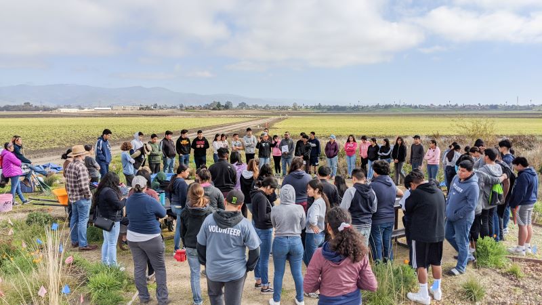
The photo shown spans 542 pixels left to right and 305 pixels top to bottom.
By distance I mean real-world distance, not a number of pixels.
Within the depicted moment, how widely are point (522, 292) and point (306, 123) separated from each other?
206ft

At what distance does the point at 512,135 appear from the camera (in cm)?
3550

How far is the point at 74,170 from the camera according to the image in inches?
246

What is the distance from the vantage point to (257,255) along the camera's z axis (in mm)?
3867

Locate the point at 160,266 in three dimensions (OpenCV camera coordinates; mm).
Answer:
(-1437, 1473, 4680)

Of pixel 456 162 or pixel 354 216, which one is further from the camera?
pixel 456 162

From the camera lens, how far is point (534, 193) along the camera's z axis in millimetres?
6137

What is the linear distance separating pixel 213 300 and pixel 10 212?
26.3 ft

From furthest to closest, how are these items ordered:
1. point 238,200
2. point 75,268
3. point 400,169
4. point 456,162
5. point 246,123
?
point 246,123 > point 400,169 > point 456,162 > point 75,268 > point 238,200

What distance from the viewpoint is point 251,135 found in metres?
13.1

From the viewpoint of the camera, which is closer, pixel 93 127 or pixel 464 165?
pixel 464 165

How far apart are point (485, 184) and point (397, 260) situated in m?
1.92

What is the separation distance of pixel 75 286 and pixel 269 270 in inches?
115

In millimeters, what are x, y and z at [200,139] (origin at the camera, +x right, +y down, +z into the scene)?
(-2459, -440, 12648)

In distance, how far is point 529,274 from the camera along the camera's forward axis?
5.64m

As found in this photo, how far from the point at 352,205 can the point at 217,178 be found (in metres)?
2.77

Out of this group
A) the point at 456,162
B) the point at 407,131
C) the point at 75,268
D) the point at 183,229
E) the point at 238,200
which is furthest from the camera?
the point at 407,131

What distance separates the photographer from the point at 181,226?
182 inches

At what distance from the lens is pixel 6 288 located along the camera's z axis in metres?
4.95

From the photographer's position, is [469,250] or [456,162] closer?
[469,250]

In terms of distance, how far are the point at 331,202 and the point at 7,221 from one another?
7.64 m

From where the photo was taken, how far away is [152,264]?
4.70 metres

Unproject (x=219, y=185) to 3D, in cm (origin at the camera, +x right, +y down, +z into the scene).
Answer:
(-97, 61, 673)
